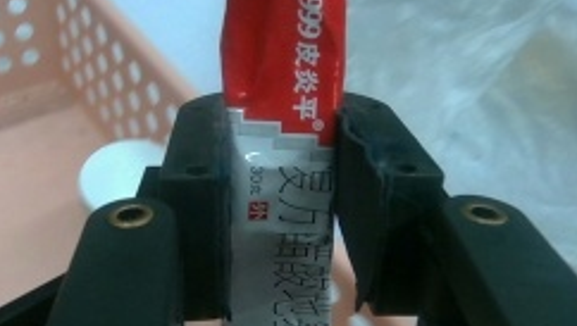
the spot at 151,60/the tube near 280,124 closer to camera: the tube near 280,124
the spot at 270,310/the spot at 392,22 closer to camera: the spot at 270,310
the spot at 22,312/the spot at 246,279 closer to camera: the spot at 22,312
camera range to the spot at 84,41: 9.5 inches
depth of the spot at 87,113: 10.8 inches
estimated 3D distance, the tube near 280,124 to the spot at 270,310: 1.4 inches
